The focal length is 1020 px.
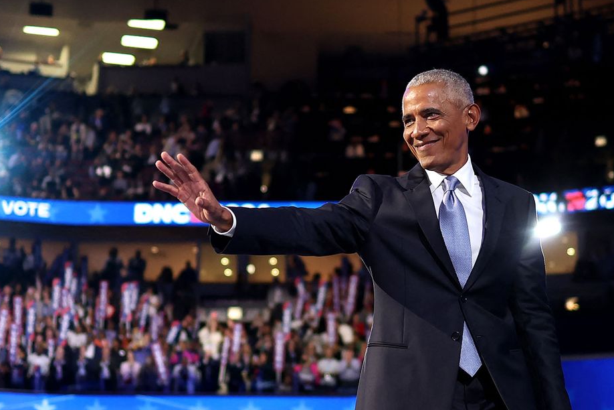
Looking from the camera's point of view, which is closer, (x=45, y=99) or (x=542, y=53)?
(x=542, y=53)

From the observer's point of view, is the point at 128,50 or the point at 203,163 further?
the point at 128,50

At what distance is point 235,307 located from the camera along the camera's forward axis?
63.0 ft

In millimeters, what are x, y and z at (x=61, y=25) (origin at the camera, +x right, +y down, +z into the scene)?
(-5620, -4100, 23445)

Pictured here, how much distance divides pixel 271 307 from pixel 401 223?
1435 cm

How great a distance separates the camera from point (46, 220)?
1881cm

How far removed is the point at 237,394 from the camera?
15565 mm

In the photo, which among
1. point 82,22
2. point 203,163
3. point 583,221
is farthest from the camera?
point 82,22

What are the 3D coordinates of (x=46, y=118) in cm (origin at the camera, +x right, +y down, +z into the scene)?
(-515, -170, 2019)

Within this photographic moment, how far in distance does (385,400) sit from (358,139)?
17539 millimetres

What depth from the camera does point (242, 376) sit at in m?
15.6

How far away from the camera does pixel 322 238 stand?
2536mm

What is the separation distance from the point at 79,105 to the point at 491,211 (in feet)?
62.8

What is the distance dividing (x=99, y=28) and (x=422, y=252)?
2215 centimetres

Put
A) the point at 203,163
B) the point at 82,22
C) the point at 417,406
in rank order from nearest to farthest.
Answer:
the point at 417,406 < the point at 203,163 < the point at 82,22

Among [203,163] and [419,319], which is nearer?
[419,319]

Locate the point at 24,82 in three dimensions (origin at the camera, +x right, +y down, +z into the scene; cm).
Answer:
(-601, -259, 2171)

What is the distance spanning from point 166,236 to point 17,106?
4.03m

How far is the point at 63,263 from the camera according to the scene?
18.2 meters

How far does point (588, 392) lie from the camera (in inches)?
561

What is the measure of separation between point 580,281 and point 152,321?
671 centimetres

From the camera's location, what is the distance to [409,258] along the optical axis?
2.59m

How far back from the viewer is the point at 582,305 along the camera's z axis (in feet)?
48.9
